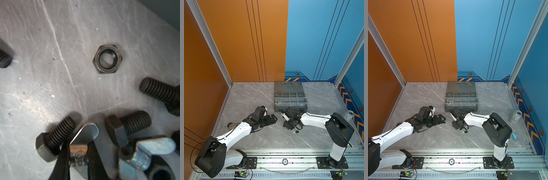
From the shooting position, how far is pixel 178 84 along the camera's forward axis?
0.319 feet

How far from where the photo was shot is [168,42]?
9.3 centimetres

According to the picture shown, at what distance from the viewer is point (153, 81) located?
84 millimetres

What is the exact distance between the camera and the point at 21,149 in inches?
3.88

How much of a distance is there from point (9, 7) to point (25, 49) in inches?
1.53

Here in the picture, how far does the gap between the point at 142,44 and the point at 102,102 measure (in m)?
0.058

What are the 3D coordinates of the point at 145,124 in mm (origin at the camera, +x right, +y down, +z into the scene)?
(44, 26, 87)

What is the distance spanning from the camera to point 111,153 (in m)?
0.102

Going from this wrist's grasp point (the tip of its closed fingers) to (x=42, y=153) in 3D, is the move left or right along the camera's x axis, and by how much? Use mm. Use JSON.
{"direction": "left", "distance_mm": 26}

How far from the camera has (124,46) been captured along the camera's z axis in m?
0.092

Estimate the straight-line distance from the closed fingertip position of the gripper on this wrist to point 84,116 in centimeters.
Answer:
2.5

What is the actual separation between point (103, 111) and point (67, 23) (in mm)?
83

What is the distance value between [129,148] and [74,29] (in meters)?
0.108

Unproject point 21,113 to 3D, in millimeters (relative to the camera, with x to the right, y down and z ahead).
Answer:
(-69, 23, 95)

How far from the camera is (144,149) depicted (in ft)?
0.285

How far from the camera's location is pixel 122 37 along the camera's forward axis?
0.299ft

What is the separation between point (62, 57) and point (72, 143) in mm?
71

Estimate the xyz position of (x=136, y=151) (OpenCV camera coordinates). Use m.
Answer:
(0.035, 0.045, 0.084)

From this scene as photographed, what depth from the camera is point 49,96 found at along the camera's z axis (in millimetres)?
94

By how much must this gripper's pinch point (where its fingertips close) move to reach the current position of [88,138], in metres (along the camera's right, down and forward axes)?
(0.011, -0.010, -0.009)

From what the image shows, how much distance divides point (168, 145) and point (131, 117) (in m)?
0.033

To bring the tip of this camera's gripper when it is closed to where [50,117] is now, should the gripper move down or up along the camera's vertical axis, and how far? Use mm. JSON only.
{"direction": "up", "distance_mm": 23}
